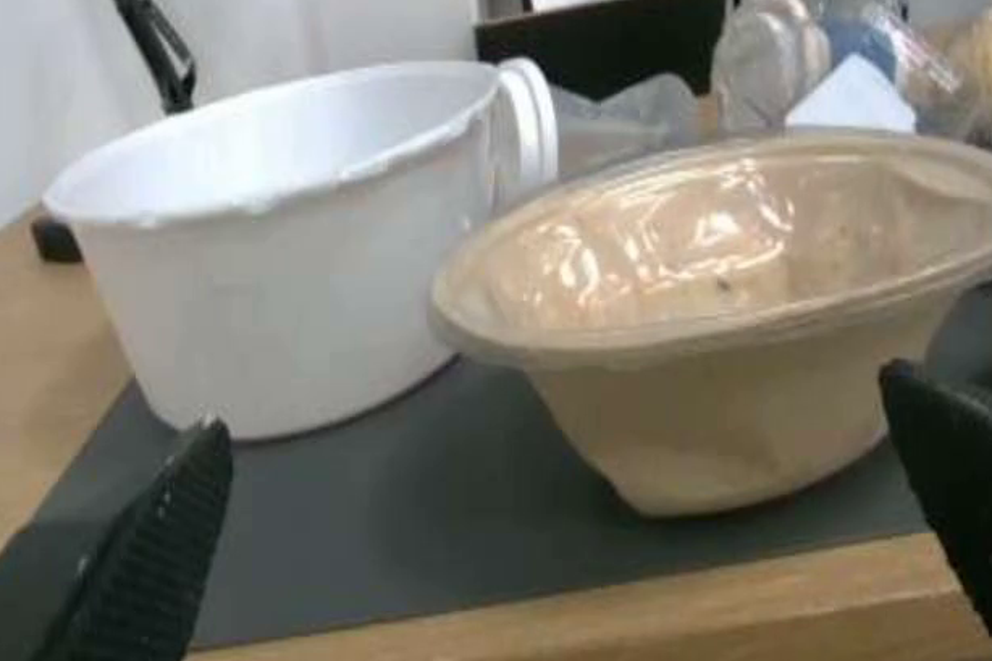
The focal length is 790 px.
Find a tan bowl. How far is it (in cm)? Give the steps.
Pixel: (616, 301)
Edge pixels: (705, 149), (801, 485)
Size in the image = sqrt((801 - 705)**2 + (485 - 149)**2) = 349 px
Physical size ~ 12.7 cm
Distance from the camera = focal length * physical size / size in the image = 790 * 12.7 / 349 = 28.7 cm
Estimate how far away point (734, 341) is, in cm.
20.3
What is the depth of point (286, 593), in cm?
27.1
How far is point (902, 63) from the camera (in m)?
0.496
